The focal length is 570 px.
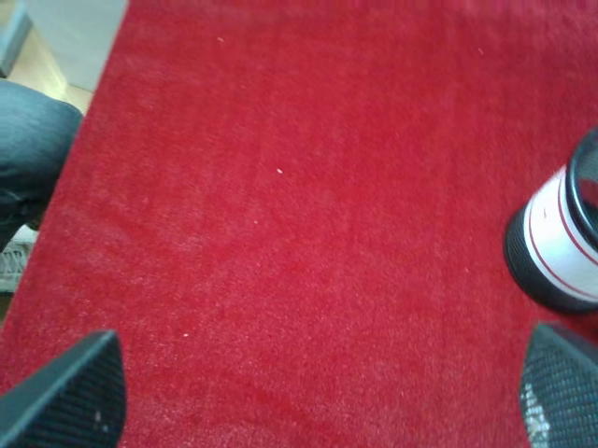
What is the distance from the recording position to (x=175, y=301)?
0.337m

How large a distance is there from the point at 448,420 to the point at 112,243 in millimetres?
222

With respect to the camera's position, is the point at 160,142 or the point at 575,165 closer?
the point at 575,165

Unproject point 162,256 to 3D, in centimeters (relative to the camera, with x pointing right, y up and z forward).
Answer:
(-8.3, -2.2, 34.9)

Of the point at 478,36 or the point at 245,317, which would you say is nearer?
the point at 245,317

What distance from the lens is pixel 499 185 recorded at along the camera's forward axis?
15.24 inches

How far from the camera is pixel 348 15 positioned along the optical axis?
447mm

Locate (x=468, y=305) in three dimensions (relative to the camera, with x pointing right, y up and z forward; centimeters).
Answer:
(10.4, -5.2, 34.7)

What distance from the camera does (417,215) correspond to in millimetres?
373

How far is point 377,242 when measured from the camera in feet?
1.189

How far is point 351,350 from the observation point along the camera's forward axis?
331 millimetres

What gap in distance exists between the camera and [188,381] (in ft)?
1.041

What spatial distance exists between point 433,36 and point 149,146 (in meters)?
0.231

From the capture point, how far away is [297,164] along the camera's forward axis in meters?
0.384

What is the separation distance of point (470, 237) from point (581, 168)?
0.076 metres

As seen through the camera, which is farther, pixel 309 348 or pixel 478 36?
pixel 478 36

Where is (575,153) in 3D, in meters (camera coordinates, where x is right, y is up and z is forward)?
(0.143, 0.035, 0.297)

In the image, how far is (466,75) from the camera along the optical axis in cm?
42.7

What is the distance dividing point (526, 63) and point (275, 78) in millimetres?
192

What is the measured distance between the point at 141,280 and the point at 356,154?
164mm

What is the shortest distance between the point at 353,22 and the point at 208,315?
25.5 centimetres
